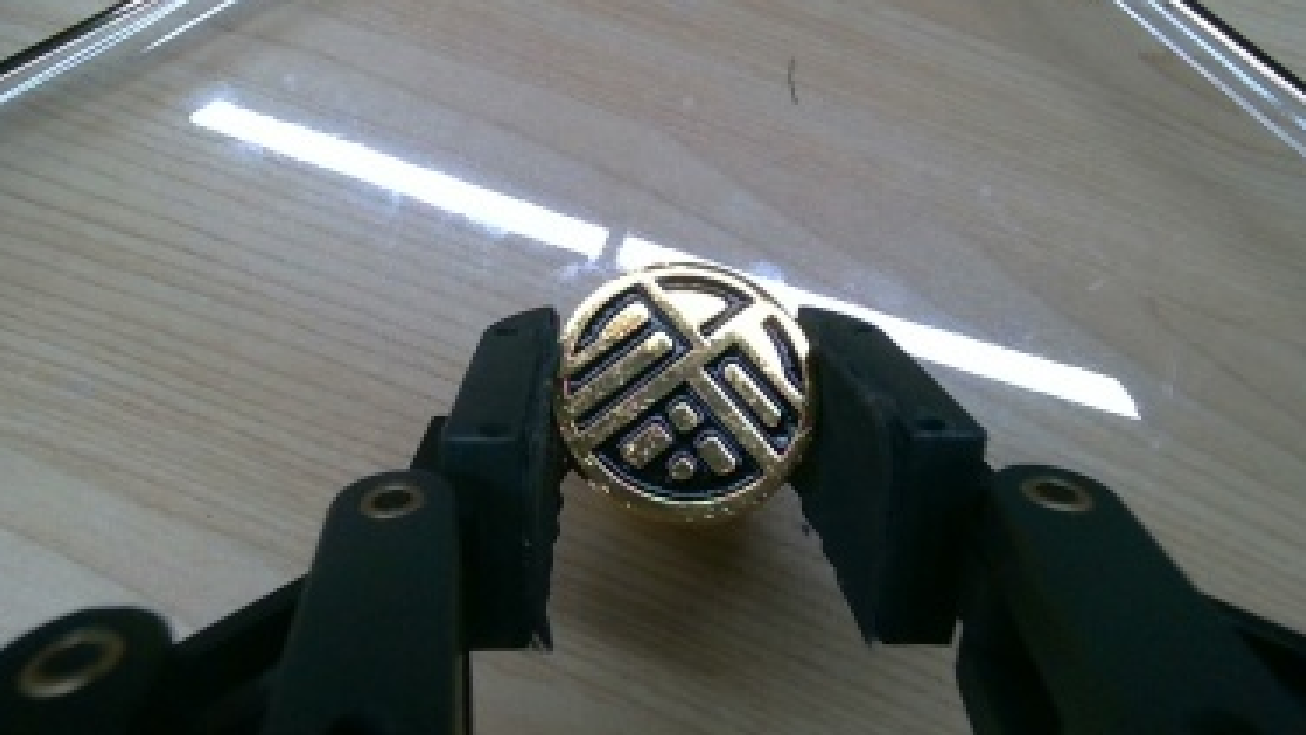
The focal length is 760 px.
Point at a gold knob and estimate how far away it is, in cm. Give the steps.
Location: (681, 376)
Edge pixels: (684, 267), (684, 519)
Size in pixels = 519 - 267 = 252 px
Physical size ~ 2.9 cm
Distance from the camera = focal length * physical size / size in pixels = 760 * 2.9 / 252 = 8.7 cm
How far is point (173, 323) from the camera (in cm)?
13.2
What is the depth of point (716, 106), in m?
0.15
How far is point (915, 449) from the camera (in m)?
0.07
